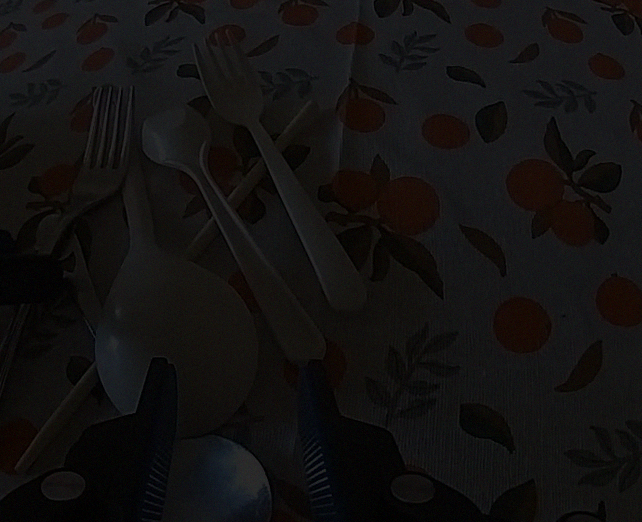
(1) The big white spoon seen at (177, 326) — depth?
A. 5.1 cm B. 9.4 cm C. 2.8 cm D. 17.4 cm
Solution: D.
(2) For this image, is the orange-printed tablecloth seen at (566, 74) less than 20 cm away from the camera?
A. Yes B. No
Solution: B.
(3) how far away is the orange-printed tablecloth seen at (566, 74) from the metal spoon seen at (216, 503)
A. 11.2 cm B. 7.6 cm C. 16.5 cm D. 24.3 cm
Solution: D.
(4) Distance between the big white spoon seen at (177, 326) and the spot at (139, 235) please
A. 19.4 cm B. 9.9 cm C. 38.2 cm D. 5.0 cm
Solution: D.
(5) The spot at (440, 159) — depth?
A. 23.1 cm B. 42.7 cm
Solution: A.
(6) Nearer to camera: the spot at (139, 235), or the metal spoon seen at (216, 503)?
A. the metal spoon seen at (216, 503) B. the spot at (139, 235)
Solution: A.
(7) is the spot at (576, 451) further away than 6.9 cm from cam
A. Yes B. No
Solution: A.
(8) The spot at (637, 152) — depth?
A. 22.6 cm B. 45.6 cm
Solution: A.
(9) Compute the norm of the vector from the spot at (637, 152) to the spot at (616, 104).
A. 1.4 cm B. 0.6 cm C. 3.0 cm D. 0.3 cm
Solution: C.
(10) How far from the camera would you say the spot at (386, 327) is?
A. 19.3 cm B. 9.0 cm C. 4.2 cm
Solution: A.
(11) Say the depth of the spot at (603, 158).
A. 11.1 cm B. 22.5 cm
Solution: B.
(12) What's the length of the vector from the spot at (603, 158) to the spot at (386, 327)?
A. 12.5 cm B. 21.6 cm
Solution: A.
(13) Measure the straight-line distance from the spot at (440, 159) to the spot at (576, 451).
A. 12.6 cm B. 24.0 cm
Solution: A.
